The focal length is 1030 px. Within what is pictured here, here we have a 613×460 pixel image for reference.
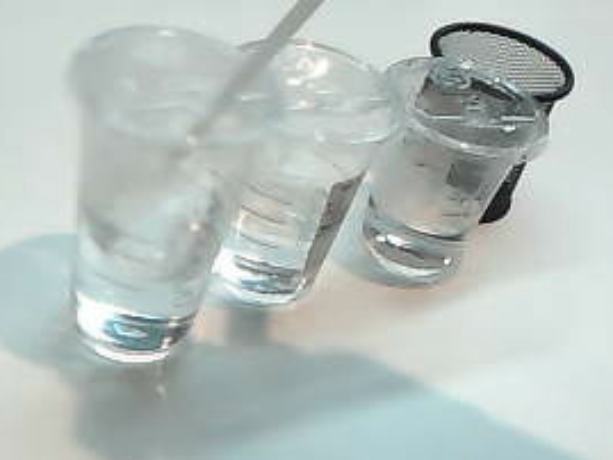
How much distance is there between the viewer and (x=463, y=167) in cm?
56.2

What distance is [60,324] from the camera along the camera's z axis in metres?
0.52

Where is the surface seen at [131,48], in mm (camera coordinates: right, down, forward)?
(-76, -78, 444)

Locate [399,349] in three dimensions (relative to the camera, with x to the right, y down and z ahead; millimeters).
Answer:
(51, 66, 572)

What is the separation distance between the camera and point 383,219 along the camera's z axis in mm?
602

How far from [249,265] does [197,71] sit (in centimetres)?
13.7

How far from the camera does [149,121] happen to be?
0.42 m

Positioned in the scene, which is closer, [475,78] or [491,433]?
[491,433]

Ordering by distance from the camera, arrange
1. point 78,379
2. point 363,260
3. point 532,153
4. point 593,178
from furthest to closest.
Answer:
point 593,178, point 363,260, point 532,153, point 78,379

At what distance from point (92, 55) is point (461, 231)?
0.26 meters

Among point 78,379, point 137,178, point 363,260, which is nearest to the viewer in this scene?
point 137,178

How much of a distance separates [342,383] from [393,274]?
10.2 cm

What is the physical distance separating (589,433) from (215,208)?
0.807ft

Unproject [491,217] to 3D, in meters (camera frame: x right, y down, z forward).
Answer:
(0.120, -0.008, 0.687)

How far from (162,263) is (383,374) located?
164mm

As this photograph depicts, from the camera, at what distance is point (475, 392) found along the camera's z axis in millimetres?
561

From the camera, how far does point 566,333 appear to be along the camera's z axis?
620mm

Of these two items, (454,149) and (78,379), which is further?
(454,149)

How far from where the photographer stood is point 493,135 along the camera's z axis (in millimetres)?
562

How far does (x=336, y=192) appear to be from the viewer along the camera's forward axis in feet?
1.72

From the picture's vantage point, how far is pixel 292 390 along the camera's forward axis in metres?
0.53

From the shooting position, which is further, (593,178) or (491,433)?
(593,178)

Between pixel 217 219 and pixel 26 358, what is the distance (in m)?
0.12
